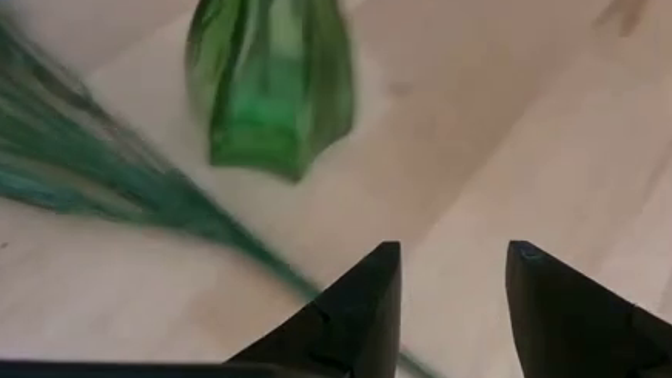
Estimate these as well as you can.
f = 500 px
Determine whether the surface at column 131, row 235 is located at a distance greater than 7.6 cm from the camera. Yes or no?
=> Yes
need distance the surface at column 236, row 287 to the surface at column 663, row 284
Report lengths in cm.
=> 17.8 cm
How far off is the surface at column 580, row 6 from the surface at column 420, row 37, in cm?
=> 10.6 cm
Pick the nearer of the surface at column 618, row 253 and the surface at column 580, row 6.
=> The surface at column 618, row 253
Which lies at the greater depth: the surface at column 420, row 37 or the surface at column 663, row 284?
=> The surface at column 420, row 37
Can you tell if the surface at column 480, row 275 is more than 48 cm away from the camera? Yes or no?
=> No
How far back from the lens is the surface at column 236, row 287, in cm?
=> 18.1 cm
